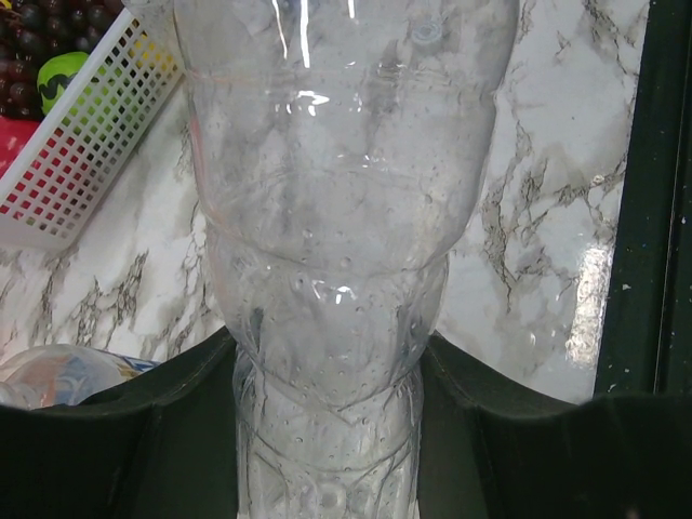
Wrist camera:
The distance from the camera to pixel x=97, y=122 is 36.8 centimeters.
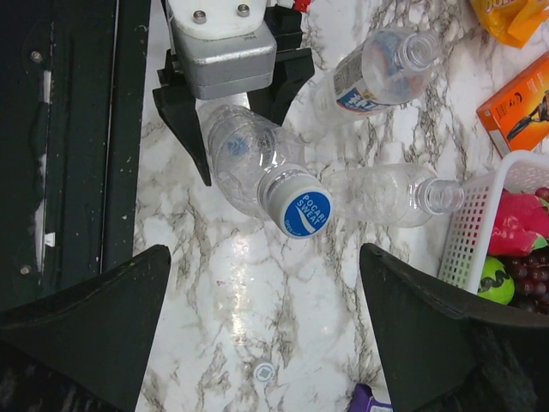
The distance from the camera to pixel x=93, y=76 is 39.0 centimeters.
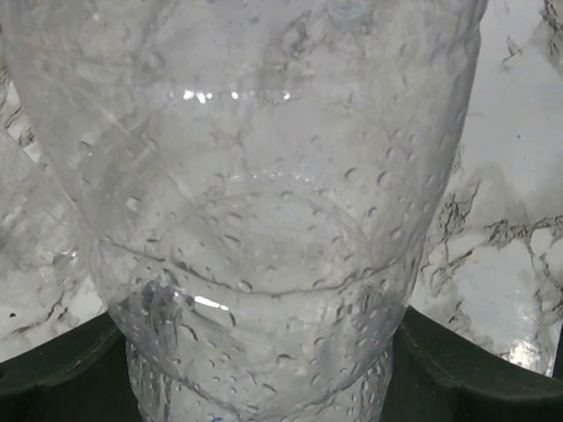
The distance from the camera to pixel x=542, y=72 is 31.2 centimeters.
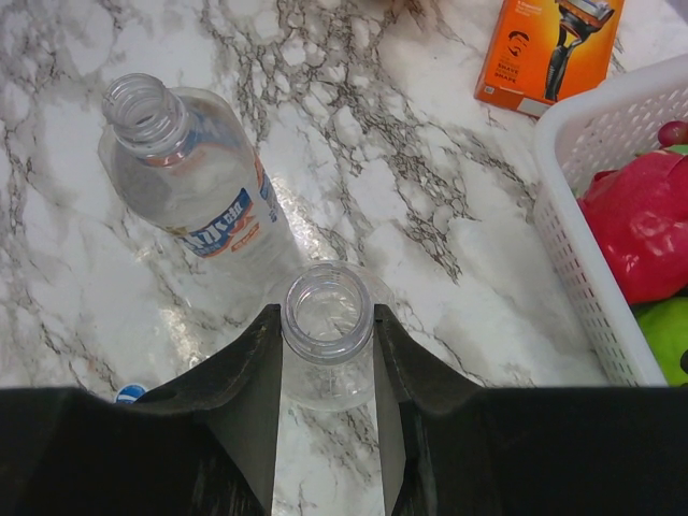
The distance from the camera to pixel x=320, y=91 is 38.5 centimeters.
